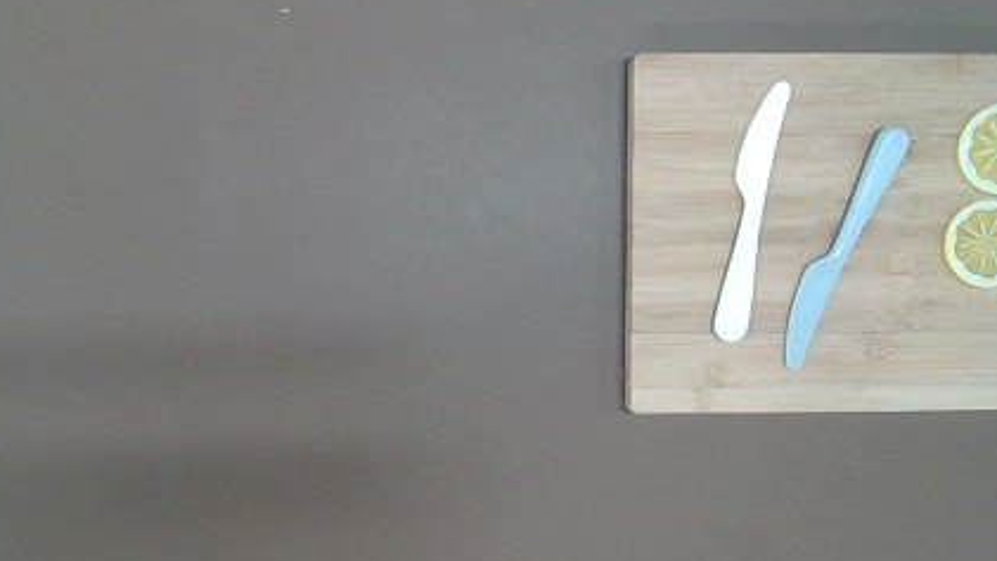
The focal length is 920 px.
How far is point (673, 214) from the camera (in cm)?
60.4
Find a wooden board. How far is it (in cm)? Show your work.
Location: (872, 233)
Edge pixels: (878, 55), (878, 410)
Size in the image = 410 − 55 = 355 px
Real size ≈ 23.6 cm
Depth = focal length × real size ÷ size in the image = 920 × 23.6 ÷ 355 = 61.2 cm
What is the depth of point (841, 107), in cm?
59.9
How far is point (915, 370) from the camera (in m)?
0.615
